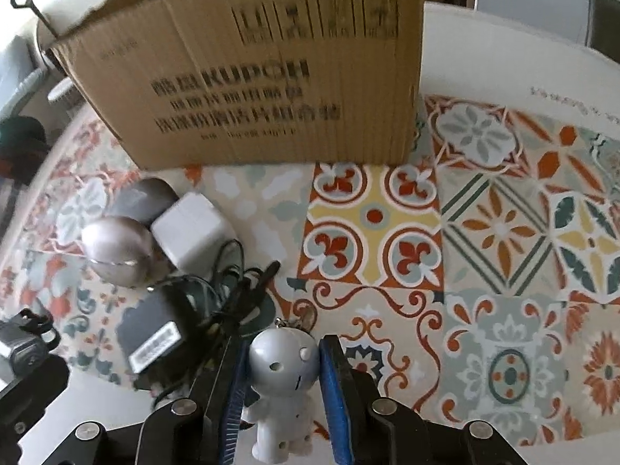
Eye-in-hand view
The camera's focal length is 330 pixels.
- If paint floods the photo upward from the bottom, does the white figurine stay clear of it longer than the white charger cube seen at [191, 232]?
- No.
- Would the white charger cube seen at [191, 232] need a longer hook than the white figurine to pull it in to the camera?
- Yes.
